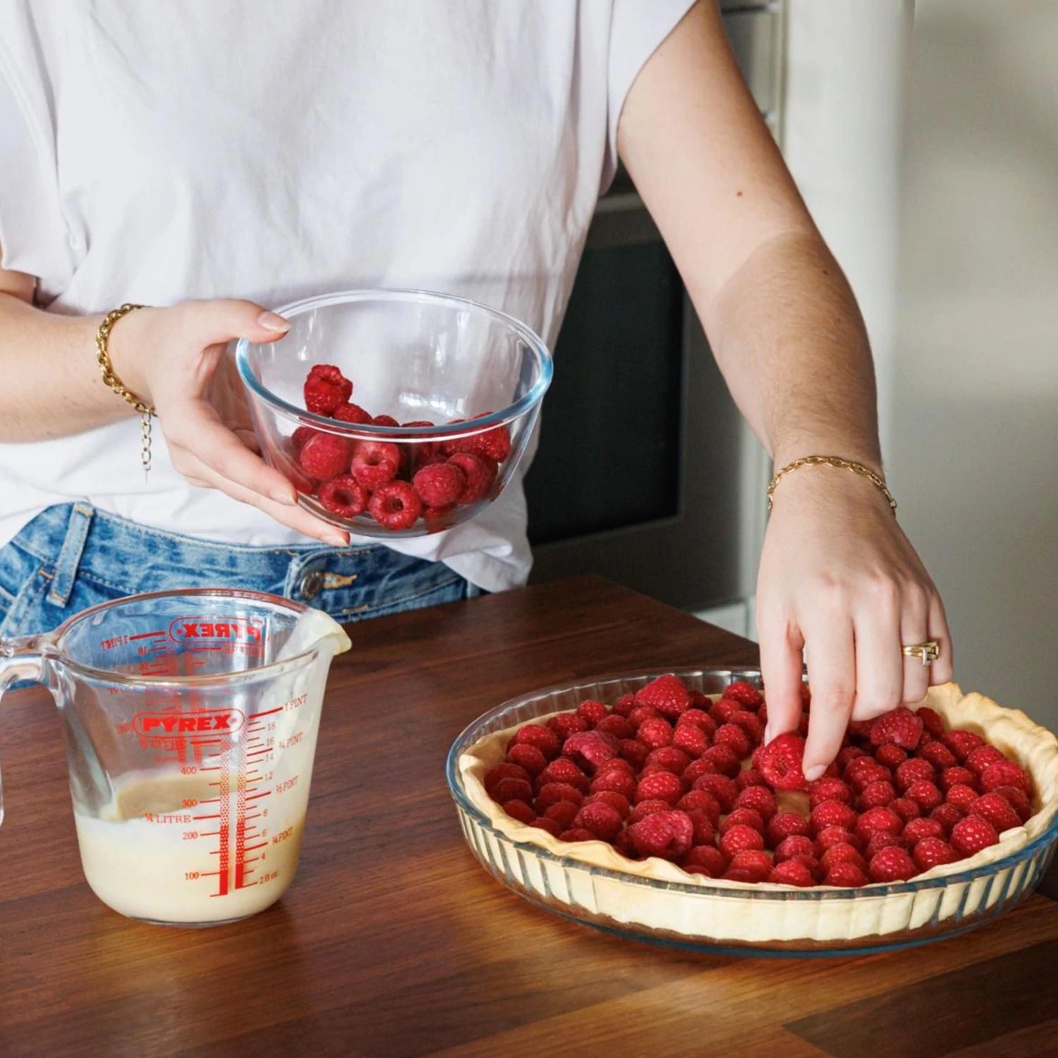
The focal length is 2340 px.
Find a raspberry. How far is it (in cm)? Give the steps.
Location: (662, 835)
Opposite edges: (630, 838), (693, 831)
Size in the image = sqrt((693 - 630)^2 + (838 - 831)^2) = 63 px
Actual size ≈ 2.5 cm
Depth = focal length * actual size / size in the image = 2340 * 2.5 / 63 = 92.9 cm
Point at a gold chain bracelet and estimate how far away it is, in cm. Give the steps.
Location: (118, 384)
Opposite edges: (106, 314), (148, 469)
Size in the image = sqrt((148 - 106)^2 + (469 - 314)^2) = 161 px
Actual size ≈ 7.7 cm
Depth = focal length * actual size / size in the image = 2340 * 7.7 / 161 = 111.9 cm
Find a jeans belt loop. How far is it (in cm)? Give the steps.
Location: (71, 554)
Opposite edges: (56, 605), (84, 503)
Size in the image = sqrt((84 - 56)^2 + (605 - 503)^2) = 106 px
Actual size ≈ 5.7 cm
Depth = focal length * actual size / size in the image = 2340 * 5.7 / 106 = 125.8 cm
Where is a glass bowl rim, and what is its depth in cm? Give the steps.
Location: (403, 433)
Opposite edges: (235, 360), (552, 369)
Size in the image = sqrt((552 - 235)^2 + (369 - 360)^2) = 317 px
Actual size ≈ 14.3 cm
Depth = focal length * actual size / size in the image = 2340 * 14.3 / 317 = 105.6 cm
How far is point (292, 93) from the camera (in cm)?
121.1
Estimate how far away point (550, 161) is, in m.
1.268
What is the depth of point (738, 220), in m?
1.216
